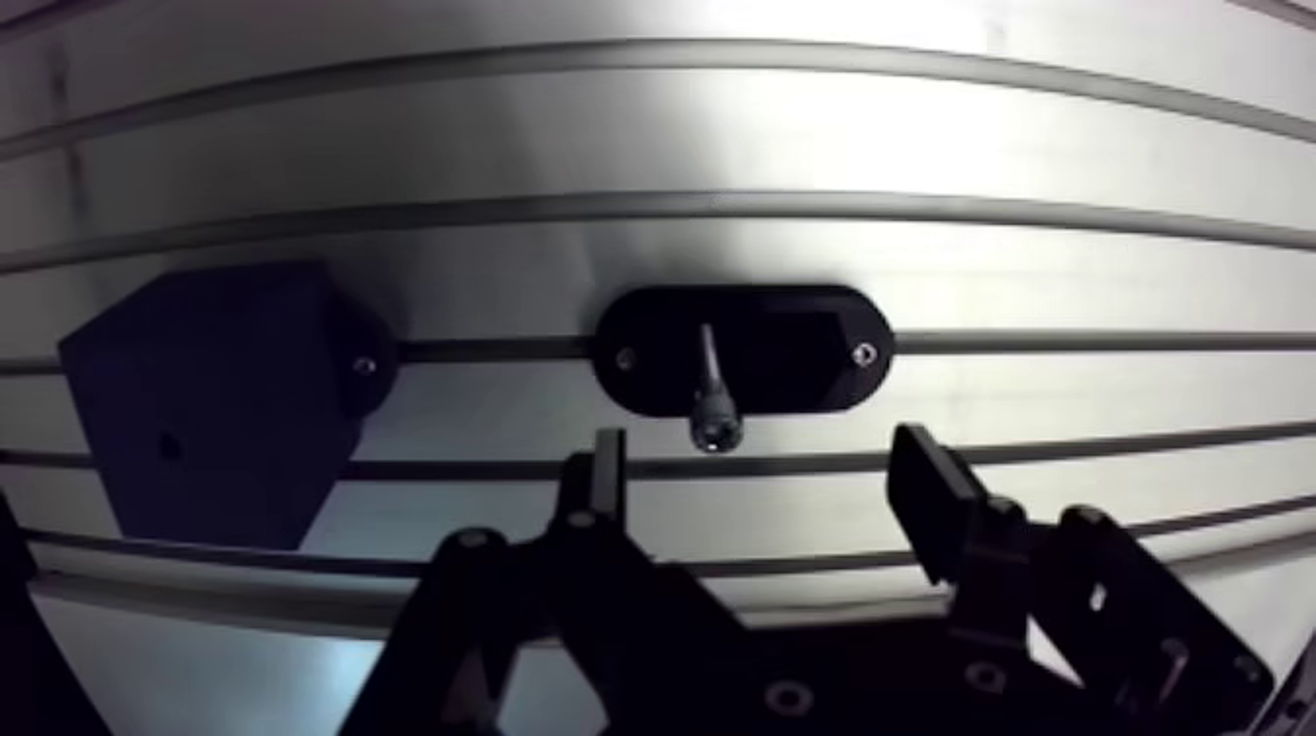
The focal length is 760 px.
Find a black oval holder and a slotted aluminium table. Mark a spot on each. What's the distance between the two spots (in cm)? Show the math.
Black oval holder: at (784, 353), depth ≈ 24.9 cm
Slotted aluminium table: at (784, 175), depth ≈ 23.6 cm
Gap across the image ≈ 5.8 cm
Depth gap = 24.9 - 23.6 = 1.3 cm
Distance = √(gap across the image² + depth gap²) = √(5.8² + 1.3²) = 5.9 cm
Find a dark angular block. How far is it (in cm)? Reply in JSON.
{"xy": [206, 402], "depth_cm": 19.5}
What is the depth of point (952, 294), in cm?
25.2
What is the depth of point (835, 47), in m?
0.22
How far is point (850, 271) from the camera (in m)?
0.25
